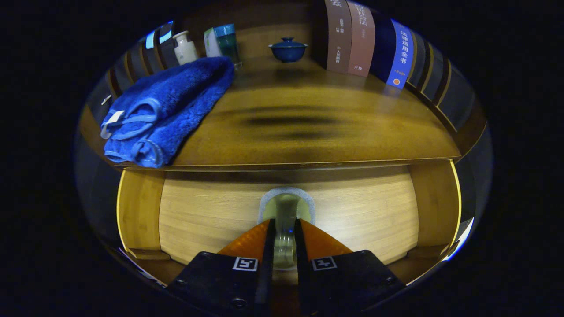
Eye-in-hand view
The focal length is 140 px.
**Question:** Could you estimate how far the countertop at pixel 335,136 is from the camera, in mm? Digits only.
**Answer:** 102

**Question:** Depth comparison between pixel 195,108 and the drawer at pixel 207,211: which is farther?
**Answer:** drawer at pixel 207,211

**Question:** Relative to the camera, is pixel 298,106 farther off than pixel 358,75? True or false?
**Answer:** False.

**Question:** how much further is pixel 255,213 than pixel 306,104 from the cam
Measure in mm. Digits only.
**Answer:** 63

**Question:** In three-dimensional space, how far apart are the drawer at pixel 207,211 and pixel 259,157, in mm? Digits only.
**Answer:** 168

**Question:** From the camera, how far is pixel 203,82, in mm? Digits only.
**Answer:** 110

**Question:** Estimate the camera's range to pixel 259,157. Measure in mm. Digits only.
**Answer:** 96

